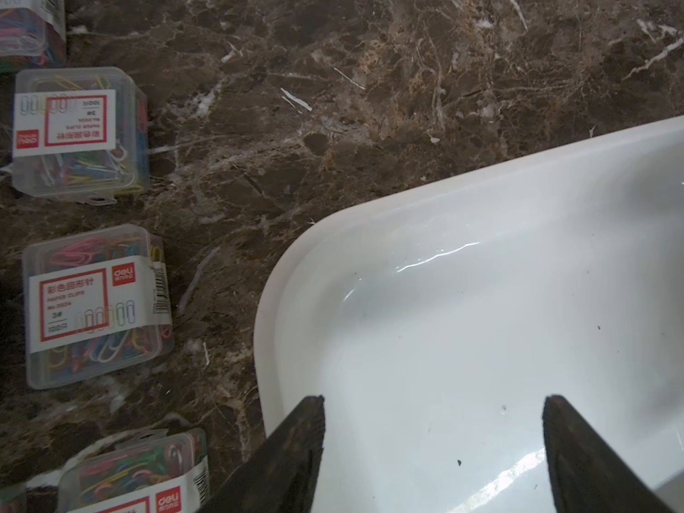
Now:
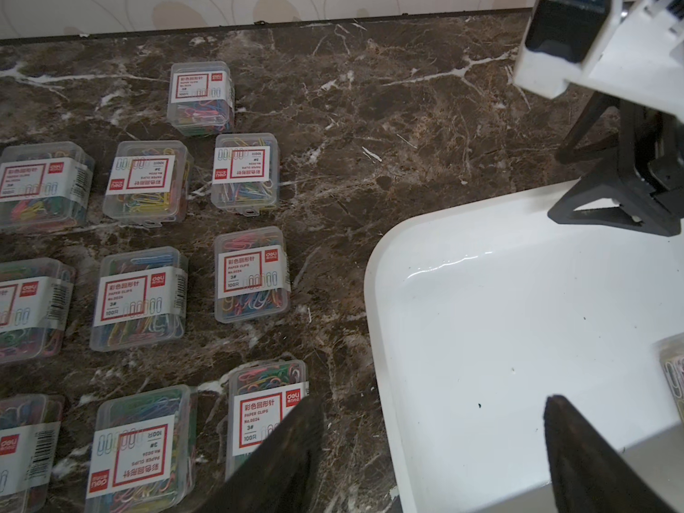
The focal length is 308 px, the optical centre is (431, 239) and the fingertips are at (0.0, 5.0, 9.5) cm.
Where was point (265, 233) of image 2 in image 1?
[120, 235]
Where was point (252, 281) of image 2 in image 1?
[91, 319]
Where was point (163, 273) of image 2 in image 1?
out of view
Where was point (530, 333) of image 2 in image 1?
[526, 354]
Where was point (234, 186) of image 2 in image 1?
[60, 158]
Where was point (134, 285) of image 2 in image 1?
out of view
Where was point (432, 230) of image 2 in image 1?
[384, 222]
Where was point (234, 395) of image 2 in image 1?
[71, 508]
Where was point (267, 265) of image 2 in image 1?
[117, 291]
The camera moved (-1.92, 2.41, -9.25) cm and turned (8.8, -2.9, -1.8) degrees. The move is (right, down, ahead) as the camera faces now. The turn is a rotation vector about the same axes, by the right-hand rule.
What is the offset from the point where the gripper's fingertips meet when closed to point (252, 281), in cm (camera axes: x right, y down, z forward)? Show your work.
Match in image 1: (91, 319)
Lens distortion: small
With the camera's turn undone = (91, 319) rotated by (-8.8, 2.9, 1.8) degrees = (105, 355)
Shift in x = 105 - 252 = -147 px
Pixels from centre = 105 - 431 = -326 px
Depth = (focal length * move right - pixels from centre * move ahead) / shift = (308 * (-1.92) - (-326) * (-9.25)) / (-147) = (-591.36 - 3015.5) / (-147) = -3606.86 / (-147) = 24.5 cm
Right of the camera ~ -14.2 cm
Down from the camera ~ 3.1 cm
Offset = (right, down, depth) - fingertips = (-14.2, 3.1, 24.5) - (0.0, 5.0, 9.5) = (-14.2, -1.9, 15.0) cm
Between the fingers? no
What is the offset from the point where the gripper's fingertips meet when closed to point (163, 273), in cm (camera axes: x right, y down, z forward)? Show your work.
Match in image 1: out of view, so can't triangulate
Depth ~ 24.0 cm
Right of the camera ~ -21.0 cm
Down from the camera ~ 2.5 cm
Offset = (right, down, depth) - fingertips = (-21.0, 2.5, 24.0) - (0.0, 5.0, 9.5) = (-21.0, -2.5, 14.5) cm
Between the fingers? no
